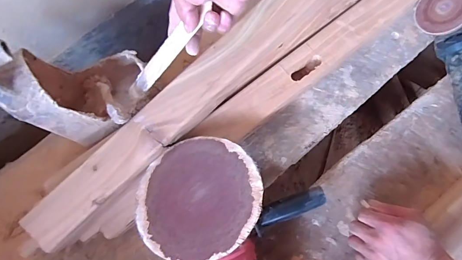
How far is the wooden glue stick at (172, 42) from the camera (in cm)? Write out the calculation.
Edge pixels: (209, 1), (135, 92)
Actual size ~ 16.3 cm
Size in pixels = sqrt((209 - 135)**2 + (92 - 1)**2) = 117 px
Focal length ~ 330 px
Depth = focal length * actual size / size in pixels = 330 * 16.3 / 117 = 46.0 cm
